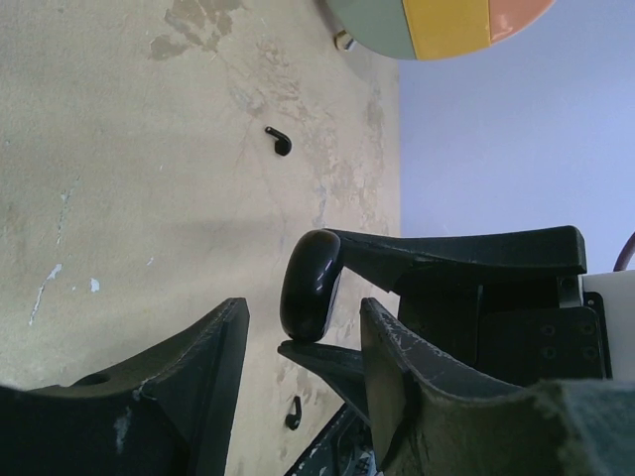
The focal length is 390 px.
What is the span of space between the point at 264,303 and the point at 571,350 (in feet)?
0.805

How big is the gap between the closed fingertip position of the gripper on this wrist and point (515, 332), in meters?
0.102

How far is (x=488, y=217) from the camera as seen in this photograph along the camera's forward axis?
70.9 cm

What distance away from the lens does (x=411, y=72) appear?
743 millimetres

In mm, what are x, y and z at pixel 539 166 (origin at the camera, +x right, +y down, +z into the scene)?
(376, -131, 664)

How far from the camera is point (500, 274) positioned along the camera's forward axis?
179 mm

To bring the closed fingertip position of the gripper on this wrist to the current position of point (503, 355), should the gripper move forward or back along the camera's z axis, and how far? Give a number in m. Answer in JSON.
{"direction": "forward", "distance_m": 0.027}

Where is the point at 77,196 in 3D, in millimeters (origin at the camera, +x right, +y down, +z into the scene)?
(-125, -23, 195)

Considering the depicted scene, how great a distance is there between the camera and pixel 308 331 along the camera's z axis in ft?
0.506

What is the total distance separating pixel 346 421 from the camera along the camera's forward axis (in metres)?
0.509

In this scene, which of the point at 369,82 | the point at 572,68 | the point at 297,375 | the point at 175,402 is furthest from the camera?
the point at 572,68

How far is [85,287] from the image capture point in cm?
20.0

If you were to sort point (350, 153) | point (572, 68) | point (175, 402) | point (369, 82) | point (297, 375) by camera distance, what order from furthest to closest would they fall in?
point (572, 68) → point (369, 82) → point (350, 153) → point (297, 375) → point (175, 402)

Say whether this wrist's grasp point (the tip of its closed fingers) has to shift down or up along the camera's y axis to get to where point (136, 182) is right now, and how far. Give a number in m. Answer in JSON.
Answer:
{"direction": "up", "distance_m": 0.059}

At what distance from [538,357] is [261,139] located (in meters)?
0.266

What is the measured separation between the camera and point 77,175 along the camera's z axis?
195 mm

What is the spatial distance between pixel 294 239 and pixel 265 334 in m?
0.099

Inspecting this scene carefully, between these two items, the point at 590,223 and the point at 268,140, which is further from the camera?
the point at 590,223

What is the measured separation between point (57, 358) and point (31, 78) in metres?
0.133

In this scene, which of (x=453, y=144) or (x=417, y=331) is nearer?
(x=417, y=331)

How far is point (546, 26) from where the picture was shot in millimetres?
639

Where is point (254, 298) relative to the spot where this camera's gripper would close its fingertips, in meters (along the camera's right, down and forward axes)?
(-0.051, 0.025, 0.186)

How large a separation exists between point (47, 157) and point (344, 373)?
17.1 cm

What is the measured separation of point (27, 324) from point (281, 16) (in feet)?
1.074

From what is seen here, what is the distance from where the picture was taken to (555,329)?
0.167 meters

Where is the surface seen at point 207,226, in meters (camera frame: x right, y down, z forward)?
(-0.083, -0.011, 0.281)

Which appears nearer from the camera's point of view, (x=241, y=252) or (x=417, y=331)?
(x=417, y=331)
